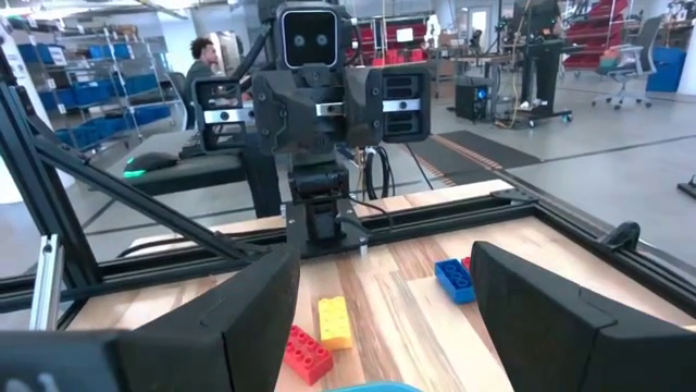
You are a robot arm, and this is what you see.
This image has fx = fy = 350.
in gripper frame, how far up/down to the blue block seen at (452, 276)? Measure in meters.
The up/down move of the end effector in its own frame that lines it up with the blue block seen at (452, 276) is 0.198 m down.
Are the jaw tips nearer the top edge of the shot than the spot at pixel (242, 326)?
Yes.
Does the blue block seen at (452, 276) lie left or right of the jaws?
That's right.
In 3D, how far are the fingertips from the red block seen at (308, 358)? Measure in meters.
The red block seen at (308, 358) is 0.286 m away.
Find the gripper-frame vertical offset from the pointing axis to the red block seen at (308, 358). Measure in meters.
The gripper's vertical error to the red block seen at (308, 358), expressed in its own frame, is 0.220 m down.
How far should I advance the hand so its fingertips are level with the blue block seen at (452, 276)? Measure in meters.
About 0.290 m, forward only.
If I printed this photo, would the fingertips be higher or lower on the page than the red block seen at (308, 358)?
The fingertips are higher in the photo.
